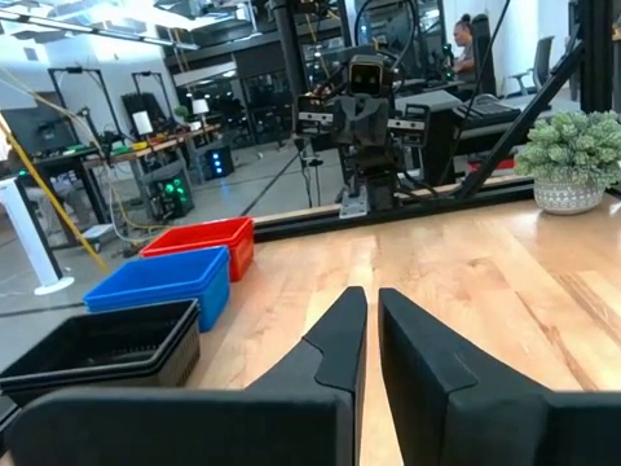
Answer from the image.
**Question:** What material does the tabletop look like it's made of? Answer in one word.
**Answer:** Wood

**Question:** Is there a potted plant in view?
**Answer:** Yes, there is a potted plant on the right.

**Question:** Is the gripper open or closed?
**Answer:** The gripper is closed, or very nearly so.

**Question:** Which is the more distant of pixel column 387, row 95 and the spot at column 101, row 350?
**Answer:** Pixel column 387, row 95.

